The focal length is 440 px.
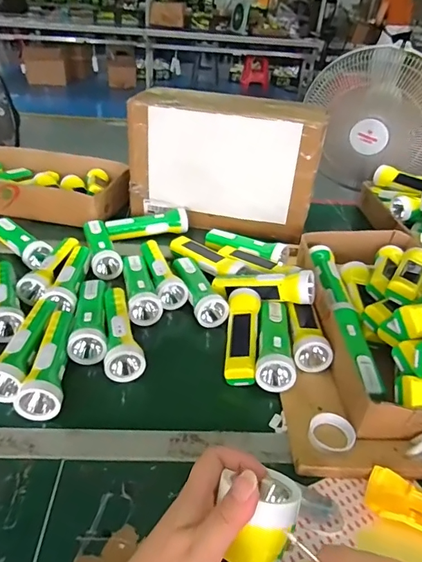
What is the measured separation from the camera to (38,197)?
92.4 cm

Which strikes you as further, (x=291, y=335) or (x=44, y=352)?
(x=291, y=335)

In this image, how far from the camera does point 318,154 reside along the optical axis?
2.758 feet

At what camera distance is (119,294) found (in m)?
0.698

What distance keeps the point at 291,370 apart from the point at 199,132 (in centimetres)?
51.8

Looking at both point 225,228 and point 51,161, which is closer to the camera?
point 225,228

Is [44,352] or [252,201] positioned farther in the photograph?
[252,201]

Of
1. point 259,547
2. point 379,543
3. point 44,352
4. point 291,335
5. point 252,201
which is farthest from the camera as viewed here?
point 252,201

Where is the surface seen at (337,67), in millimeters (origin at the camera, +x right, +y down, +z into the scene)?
(336, -569, 1163)

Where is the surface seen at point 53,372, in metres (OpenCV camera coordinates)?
(-0.199, 0.116, 0.552)

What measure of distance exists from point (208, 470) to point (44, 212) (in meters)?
0.787

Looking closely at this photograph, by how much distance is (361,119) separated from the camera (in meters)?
1.168

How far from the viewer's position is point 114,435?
525 mm

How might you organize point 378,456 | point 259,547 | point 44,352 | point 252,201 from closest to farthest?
point 259,547
point 378,456
point 44,352
point 252,201

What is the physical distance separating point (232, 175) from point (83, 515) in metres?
0.684

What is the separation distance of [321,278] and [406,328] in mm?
224

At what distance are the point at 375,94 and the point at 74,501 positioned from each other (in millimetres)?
1134

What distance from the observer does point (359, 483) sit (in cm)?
49.0

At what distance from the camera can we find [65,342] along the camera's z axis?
603 mm

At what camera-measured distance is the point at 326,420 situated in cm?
53.9

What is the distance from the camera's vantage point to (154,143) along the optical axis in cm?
88.5

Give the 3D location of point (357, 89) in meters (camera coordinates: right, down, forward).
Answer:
(0.385, -0.504, 1.150)

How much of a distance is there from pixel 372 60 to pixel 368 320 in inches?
31.14
